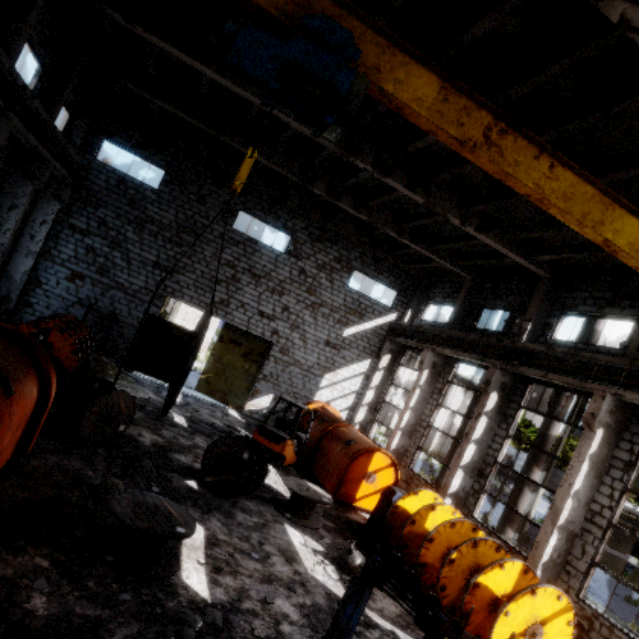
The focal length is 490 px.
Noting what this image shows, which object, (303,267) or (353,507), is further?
(303,267)

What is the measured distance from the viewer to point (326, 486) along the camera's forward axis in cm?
1681

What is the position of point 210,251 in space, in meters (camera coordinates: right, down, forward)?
(-5.09, -3.12, 22.77)

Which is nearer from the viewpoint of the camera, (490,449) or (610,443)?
(610,443)

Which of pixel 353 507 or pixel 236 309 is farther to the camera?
pixel 236 309

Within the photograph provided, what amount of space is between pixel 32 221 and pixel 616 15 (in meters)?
20.7

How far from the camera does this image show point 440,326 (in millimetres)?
23227

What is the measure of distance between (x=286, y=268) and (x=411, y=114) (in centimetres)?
1700

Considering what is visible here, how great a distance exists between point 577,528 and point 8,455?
13.6m

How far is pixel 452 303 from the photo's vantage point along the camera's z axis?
912 inches

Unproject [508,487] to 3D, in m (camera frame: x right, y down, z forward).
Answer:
(19.16, 17.09, 48.88)

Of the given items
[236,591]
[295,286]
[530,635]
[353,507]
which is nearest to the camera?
[236,591]

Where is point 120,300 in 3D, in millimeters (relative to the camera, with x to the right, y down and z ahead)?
(-8907, -825, 21739)

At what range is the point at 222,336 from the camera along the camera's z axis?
2476 centimetres

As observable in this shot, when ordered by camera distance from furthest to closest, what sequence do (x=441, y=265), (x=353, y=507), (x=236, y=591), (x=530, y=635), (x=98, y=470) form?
1. (x=441, y=265)
2. (x=353, y=507)
3. (x=98, y=470)
4. (x=530, y=635)
5. (x=236, y=591)

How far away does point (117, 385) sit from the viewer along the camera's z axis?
51.2 ft

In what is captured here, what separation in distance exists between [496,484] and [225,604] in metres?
45.4

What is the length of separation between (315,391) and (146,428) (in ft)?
36.3

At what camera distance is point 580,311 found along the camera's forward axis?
16.1 m

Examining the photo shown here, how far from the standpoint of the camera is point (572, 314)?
53.8ft

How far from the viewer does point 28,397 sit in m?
8.66

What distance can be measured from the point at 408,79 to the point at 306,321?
1775 centimetres

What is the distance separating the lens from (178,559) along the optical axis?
8448 mm
